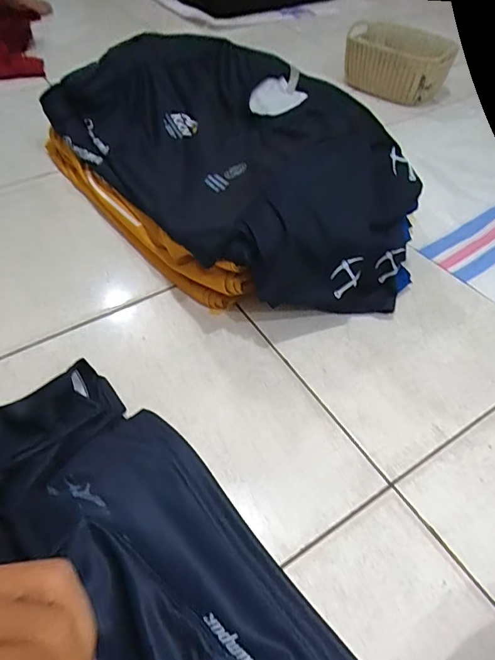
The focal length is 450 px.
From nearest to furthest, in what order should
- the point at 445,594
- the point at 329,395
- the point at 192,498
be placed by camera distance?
the point at 192,498 < the point at 445,594 < the point at 329,395

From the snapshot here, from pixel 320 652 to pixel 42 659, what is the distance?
0.207m

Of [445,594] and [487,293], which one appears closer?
[445,594]

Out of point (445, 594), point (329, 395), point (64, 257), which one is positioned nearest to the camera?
point (445, 594)

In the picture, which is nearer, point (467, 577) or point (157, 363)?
point (467, 577)

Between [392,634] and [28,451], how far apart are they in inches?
15.52

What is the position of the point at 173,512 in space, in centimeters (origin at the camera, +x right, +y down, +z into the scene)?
(-5.6, 13.9, 34.5)

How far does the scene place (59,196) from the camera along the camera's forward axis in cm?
81.6

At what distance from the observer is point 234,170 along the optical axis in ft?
2.105

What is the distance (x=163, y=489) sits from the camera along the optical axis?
352 mm

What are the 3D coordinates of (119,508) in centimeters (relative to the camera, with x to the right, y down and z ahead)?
(-9.5, 13.2, 33.5)

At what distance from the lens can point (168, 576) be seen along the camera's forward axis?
317 mm

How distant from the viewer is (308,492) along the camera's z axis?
0.486 m

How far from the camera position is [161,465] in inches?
14.30

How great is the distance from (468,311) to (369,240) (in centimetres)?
19.1

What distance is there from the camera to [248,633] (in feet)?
1.006

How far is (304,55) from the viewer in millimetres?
1132

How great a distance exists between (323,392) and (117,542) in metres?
0.317

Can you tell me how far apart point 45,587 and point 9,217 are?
713 millimetres

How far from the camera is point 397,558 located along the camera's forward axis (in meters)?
0.444

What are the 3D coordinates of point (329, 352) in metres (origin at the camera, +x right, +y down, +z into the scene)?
(0.108, 0.030, 0.595)

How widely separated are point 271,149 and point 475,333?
0.370 meters

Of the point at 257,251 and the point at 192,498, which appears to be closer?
the point at 192,498
